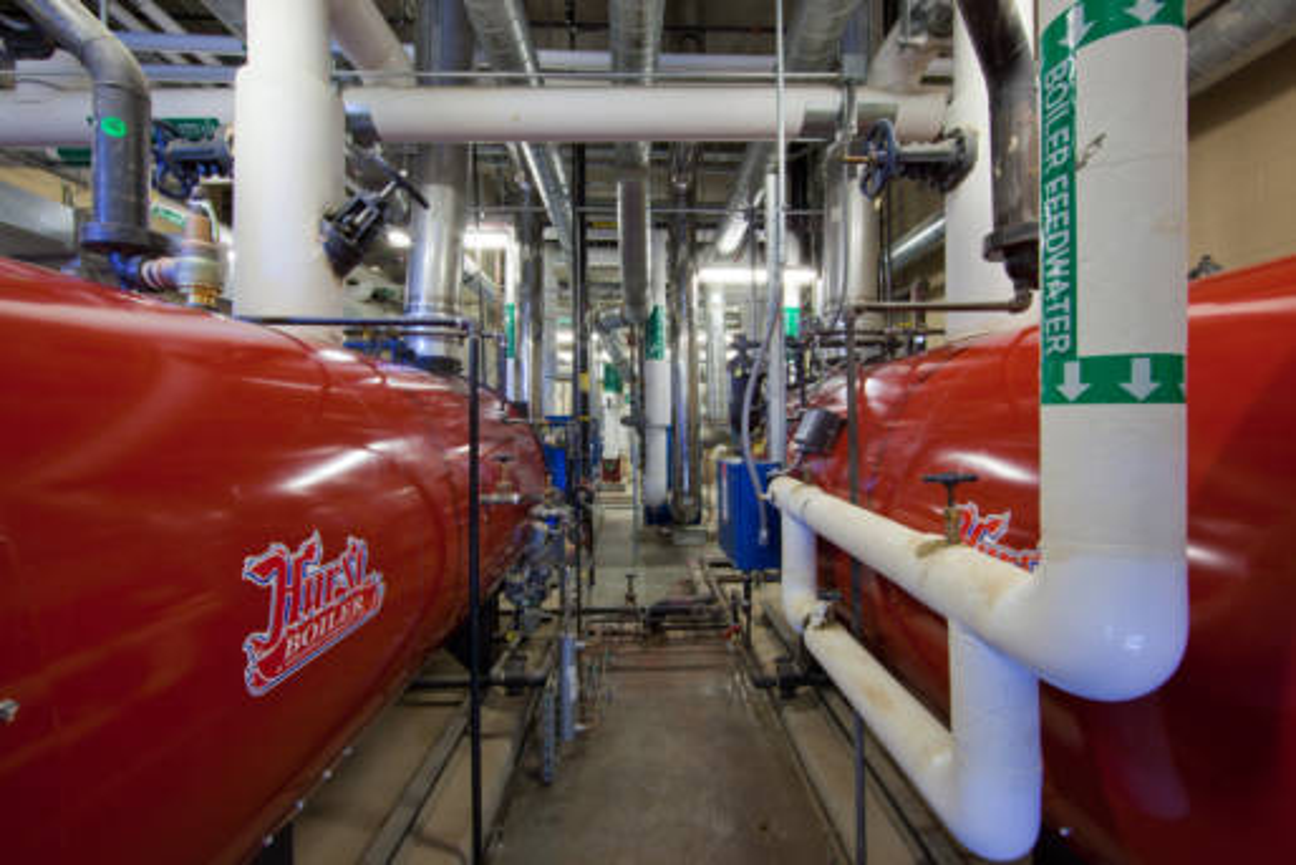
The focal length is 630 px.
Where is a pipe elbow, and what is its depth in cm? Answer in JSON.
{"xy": [1110, 624], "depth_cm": 98.9}
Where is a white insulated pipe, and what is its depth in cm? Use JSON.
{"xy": [631, 114], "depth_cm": 292.7}
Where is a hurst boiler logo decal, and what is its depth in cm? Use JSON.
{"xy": [306, 606], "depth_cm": 130.7}
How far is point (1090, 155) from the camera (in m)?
1.008
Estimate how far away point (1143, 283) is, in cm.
98.2
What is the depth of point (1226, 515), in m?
1.100
